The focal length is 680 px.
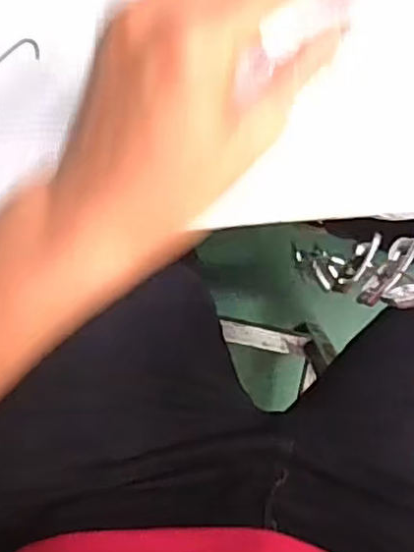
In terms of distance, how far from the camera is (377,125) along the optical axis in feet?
1.047

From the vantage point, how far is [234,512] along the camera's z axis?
335 mm

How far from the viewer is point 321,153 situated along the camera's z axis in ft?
1.044

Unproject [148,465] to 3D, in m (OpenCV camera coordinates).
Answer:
(-0.031, 0.104, 0.384)

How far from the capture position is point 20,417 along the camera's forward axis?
38.8 centimetres

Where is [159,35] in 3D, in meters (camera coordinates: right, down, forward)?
(-0.013, -0.068, 0.191)

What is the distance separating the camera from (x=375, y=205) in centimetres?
32.6

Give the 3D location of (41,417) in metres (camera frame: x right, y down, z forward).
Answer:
(-0.090, 0.078, 0.386)

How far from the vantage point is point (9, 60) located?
12.57 inches

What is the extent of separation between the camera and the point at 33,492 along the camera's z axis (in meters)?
0.378

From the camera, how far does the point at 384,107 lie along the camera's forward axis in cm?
31.8

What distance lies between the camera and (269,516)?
33.2 centimetres
